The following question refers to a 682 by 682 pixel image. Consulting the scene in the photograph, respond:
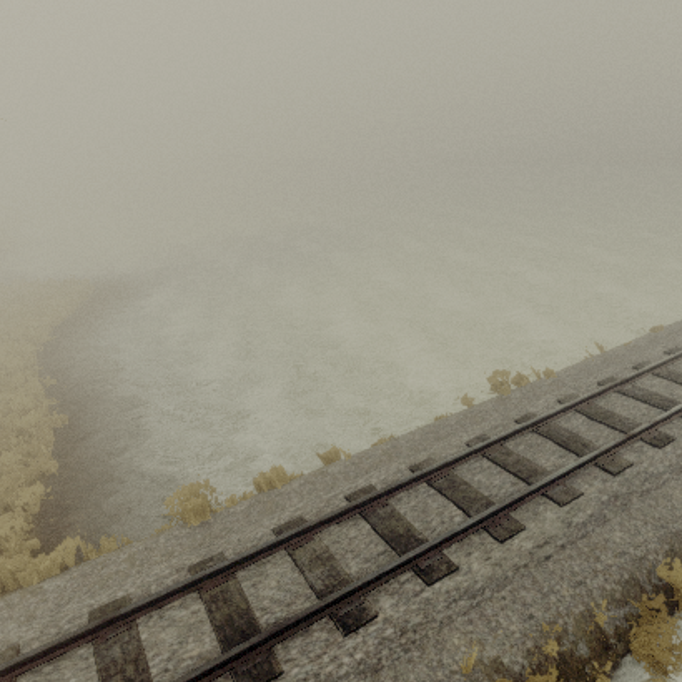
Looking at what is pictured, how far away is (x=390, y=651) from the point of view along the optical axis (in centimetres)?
682

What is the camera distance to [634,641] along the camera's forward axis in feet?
22.5

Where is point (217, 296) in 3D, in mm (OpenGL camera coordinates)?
(-5849, 2105, -26152)

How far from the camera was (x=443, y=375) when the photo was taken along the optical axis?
54.0 feet

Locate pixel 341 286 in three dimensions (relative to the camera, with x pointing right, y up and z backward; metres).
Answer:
(0.12, 2.66, -26.34)

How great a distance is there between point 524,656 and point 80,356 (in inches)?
711

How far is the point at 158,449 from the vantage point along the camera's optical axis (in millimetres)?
13504

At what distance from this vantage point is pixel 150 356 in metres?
19.5

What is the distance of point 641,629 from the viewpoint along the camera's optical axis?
703 cm

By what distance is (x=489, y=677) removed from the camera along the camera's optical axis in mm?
6424

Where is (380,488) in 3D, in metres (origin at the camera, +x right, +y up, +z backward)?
(0.75, -2.73, -9.81)

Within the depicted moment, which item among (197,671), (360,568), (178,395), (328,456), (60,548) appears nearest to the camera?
(197,671)

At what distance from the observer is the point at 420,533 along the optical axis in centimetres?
852

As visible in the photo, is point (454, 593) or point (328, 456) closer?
point (454, 593)

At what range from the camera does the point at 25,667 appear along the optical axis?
7.15 meters

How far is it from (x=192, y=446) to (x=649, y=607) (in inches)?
406

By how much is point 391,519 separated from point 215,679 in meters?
3.46

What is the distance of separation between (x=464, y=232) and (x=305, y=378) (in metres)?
23.6

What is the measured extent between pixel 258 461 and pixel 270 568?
4516 millimetres

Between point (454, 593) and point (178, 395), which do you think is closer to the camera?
point (454, 593)

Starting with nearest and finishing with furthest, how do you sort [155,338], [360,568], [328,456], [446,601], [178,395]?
[446,601]
[360,568]
[328,456]
[178,395]
[155,338]

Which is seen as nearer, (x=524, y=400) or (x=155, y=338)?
(x=524, y=400)
